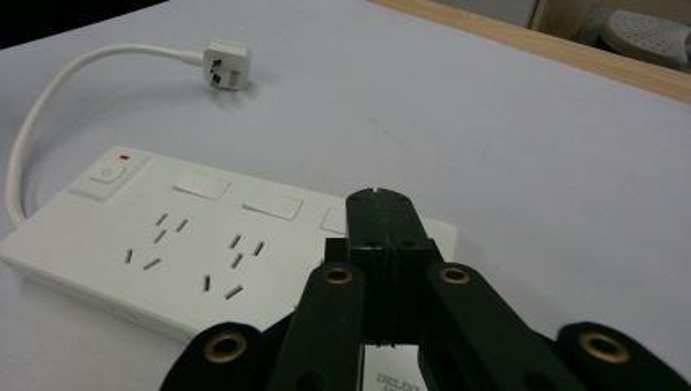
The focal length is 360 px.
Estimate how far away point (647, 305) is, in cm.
16.1
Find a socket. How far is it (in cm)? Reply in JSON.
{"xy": [178, 241], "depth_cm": 16.9}
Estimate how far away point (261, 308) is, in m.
0.144
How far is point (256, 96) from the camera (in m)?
0.295
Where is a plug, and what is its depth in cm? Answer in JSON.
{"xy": [227, 54], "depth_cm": 27.8}
